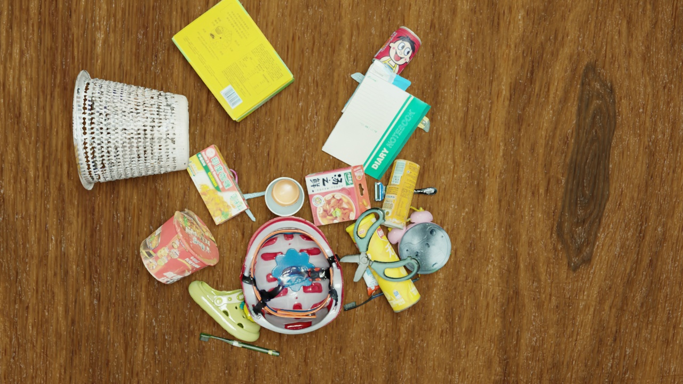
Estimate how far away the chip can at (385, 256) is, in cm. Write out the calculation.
Opposite edges: (358, 216), (402, 310)
Actual span across the line of sight ≈ 22.8 cm
Apparent span = √((402 - 358)² + (310 - 216)²) = 104 px
Focal length ≈ 490 px
Distance from the camera = focal length · actual span / apparent span = 490 · 22.8 / 104 = 107.4 cm
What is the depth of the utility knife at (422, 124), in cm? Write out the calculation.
Opposite edges: (345, 105), (430, 125)
Actual span across the line of sight ≈ 19.5 cm
Apparent span = √((430 - 345)² + (125 - 105)²) = 87 px
Distance from the camera = focal length · actual span / apparent span = 490 · 19.5 / 87 = 109.8 cm
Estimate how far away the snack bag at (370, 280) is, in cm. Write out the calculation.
Opposite edges: (366, 267), (376, 291)
Actual span across the line of sight ≈ 5.9 cm
Apparent span = √((376 - 366)² + (291 - 267)²) = 26 px
Distance from the camera = focal length · actual span / apparent span = 490 · 5.9 / 26 = 111.2 cm
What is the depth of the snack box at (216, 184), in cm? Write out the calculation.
Opposite edges: (212, 144), (253, 219)
Actual span across the line of sight ≈ 18.3 cm
Apparent span = √((253 - 212)² + (219 - 144)²) = 85 px
Distance from the camera = focal length · actual span / apparent span = 490 · 18.3 / 85 = 105.5 cm
